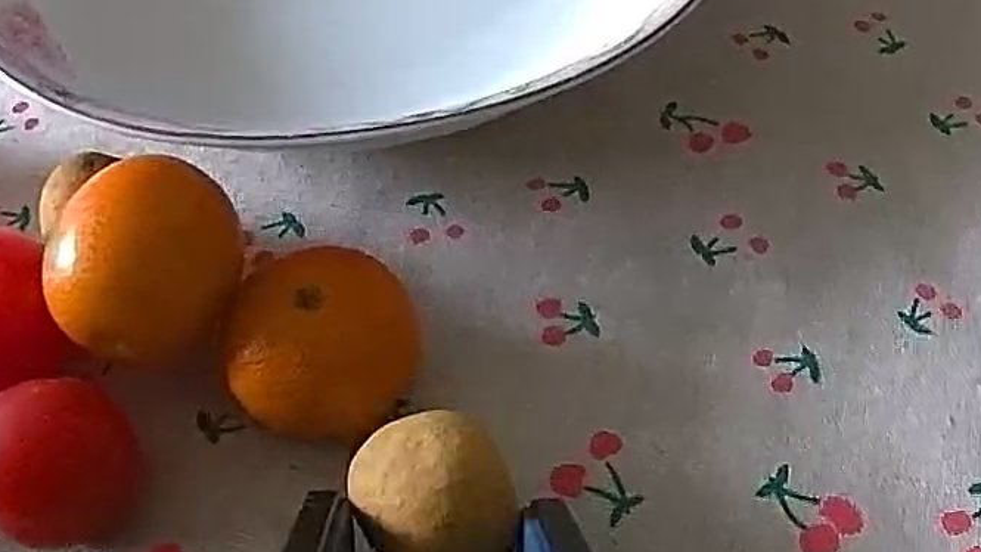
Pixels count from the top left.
Sliding the orange at [322, 341] over to the small tan fruit at [432, 495] would move it in the image in this vertical direction: down.
to get centred horizontally in the frame, the orange at [322, 341] needs to go right.
